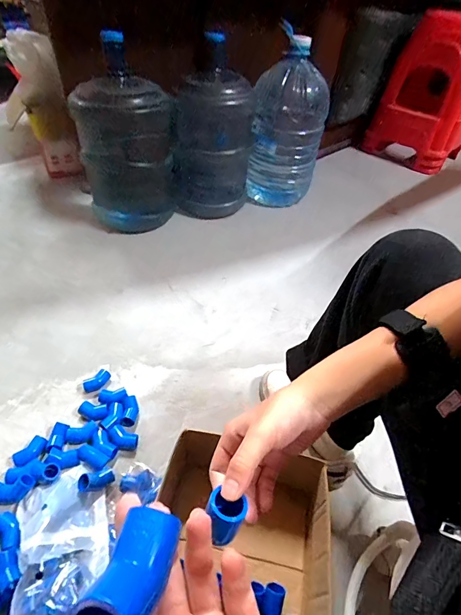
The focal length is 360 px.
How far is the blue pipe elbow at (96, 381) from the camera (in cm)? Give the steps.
Edges: (83, 391), (110, 373)
Physical span ≈ 6.4 cm
Span in the image = √((110 − 83)² + (391 − 373)²) = 32 px
Distance from the camera = focal length × physical span ÷ span in the image = 360 × 6.4 ÷ 32 = 72.0 cm
